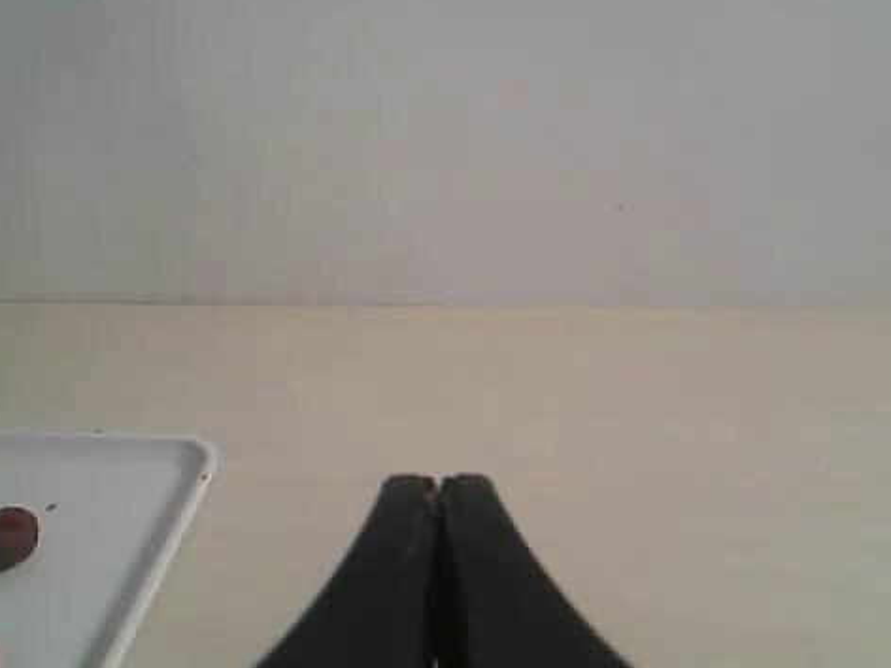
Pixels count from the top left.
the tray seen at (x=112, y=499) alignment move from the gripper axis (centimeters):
left 16.2, down 20.0
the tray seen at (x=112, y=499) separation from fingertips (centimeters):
40.6
